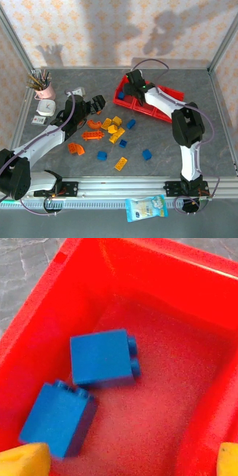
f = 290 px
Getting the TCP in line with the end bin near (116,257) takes 1.1 cm left and 4.6 cm up.
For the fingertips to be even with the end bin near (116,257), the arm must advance 11.6 cm.
